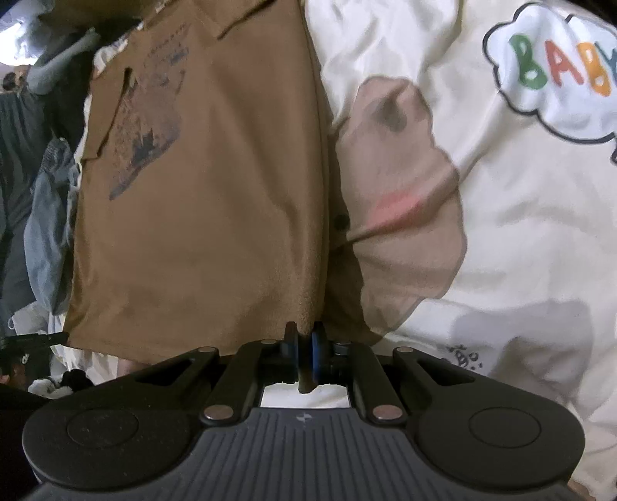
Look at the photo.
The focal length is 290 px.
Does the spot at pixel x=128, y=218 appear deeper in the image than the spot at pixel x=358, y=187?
Yep.
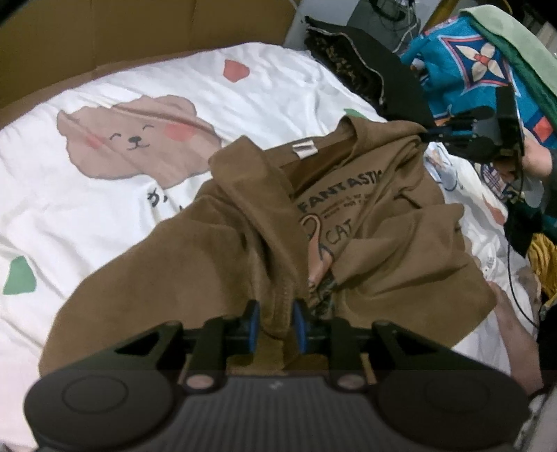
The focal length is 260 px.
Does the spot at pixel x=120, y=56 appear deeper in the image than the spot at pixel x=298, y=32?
Nope.
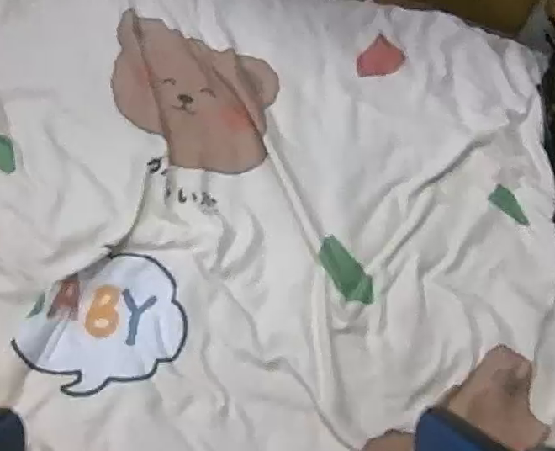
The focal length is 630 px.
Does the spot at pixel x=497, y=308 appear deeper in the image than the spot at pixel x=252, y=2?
Nope.
